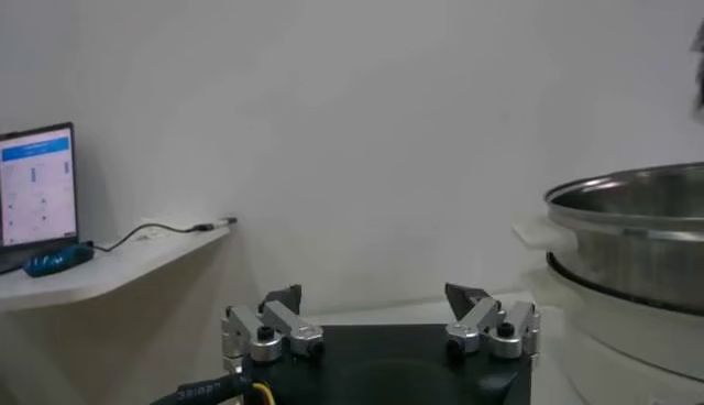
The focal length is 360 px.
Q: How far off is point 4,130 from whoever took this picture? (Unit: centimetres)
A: ~77.5 cm
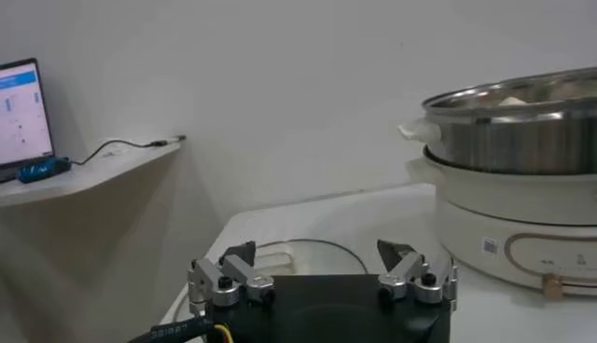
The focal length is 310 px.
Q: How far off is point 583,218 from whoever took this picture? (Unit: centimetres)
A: ~30.1 cm
